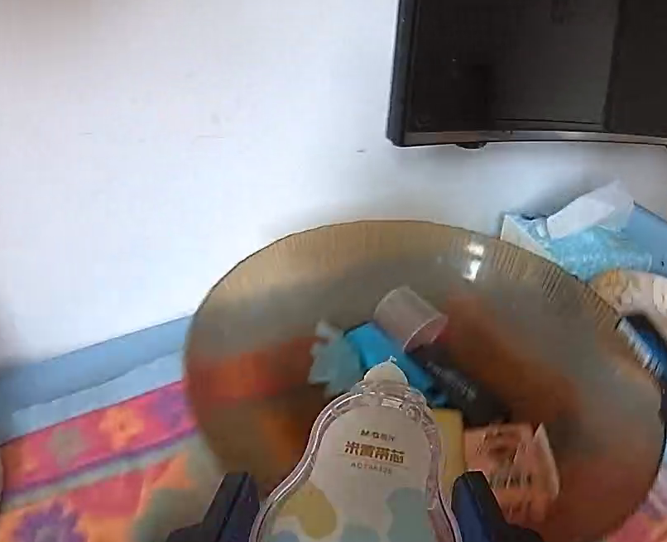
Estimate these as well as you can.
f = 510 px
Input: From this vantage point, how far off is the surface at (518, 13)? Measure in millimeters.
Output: 278
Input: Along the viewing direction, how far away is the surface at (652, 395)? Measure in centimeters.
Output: 23.8
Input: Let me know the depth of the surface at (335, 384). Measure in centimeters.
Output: 31.1
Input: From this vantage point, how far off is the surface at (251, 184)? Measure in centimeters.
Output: 37.5
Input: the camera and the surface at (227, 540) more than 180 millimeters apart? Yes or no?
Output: no
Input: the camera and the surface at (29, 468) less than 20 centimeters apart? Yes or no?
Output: no
